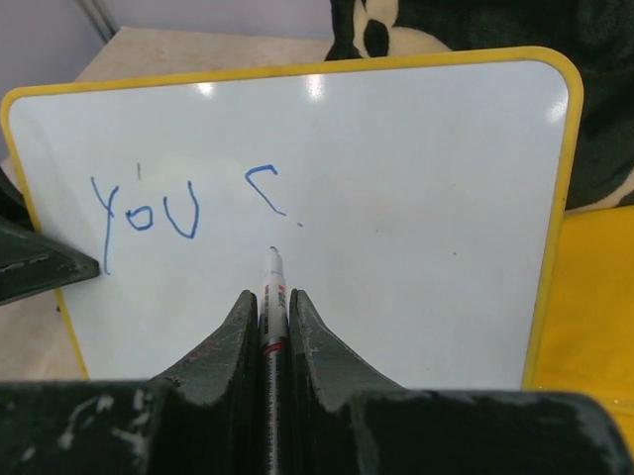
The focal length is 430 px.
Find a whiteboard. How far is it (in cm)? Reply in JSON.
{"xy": [380, 165], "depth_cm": 23.7}
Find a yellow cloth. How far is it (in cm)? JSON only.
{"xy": [626, 326], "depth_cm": 30.7}
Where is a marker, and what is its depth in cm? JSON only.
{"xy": [272, 302], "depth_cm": 12.4}
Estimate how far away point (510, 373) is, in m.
0.272
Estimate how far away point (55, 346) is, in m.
0.459
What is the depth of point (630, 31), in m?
0.243
